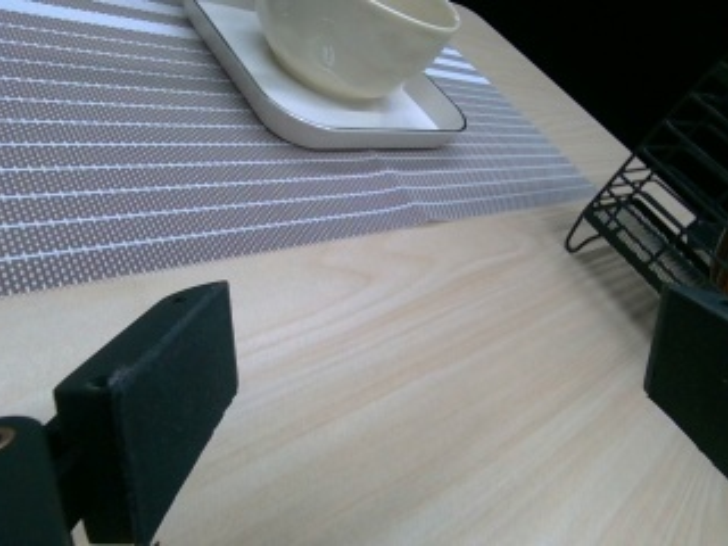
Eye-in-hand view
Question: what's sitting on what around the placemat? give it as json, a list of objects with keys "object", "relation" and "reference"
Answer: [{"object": "cream bowl or cup", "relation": "on", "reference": "white tray"}, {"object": "white tray", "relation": "on", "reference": "striped placemat"}, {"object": "striped placemat", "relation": "on", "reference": "wooden table"}]

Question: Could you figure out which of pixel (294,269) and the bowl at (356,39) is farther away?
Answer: The bowl at (356,39).

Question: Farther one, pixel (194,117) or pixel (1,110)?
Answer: Pixel (194,117).

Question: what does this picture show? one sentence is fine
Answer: a gripper's two dark jaws over a light wooden table, with a cream bowl or cup on a white tray on a striped placemat and a black wire rack or basket off to the right.

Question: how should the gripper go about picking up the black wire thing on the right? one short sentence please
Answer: grip it gently by one of its sturdier outer wires and lift slowly, since there seems to be something inside it.

